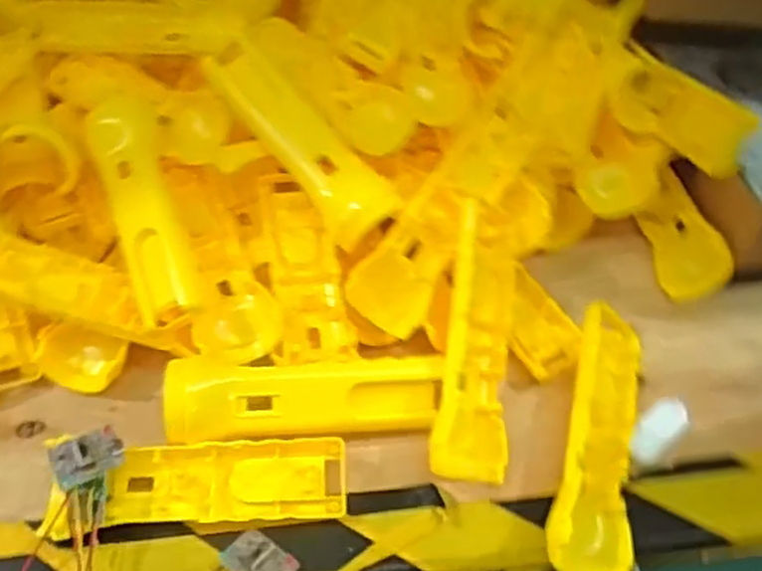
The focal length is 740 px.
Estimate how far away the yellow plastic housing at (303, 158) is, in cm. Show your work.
Endpoints: (233, 45), (375, 227)
True span ≈ 14.7 cm
Span in the image = √((375 − 233)² + (227 − 45)²) = 231 px
Depth = focal length × true span ÷ span in the image = 740 × 14.7 ÷ 231 = 47.1 cm
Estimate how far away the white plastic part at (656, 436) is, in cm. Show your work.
Endpoints: (684, 403), (631, 458)
True span ≈ 4.5 cm
Span in the image = √((684 − 631)² + (458 − 403)²) = 76 px
Depth = focal length × true span ÷ span in the image = 740 × 4.5 ÷ 76 = 43.8 cm
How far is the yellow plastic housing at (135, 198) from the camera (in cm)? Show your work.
Endpoints: (113, 97), (181, 311)
True span ≈ 14.1 cm
Span in the image = √((181 − 113)² + (311 − 97)²) = 225 px
Depth = focal length × true span ÷ span in the image = 740 × 14.1 ÷ 225 = 46.4 cm
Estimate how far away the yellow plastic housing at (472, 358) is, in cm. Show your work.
Endpoints: (474, 199), (463, 480)
True span ≈ 16.3 cm
Span in the image = √((474 − 463)² + (480 − 199)²) = 281 px
Depth = focal length × true span ÷ span in the image = 740 × 16.3 ÷ 281 = 42.9 cm
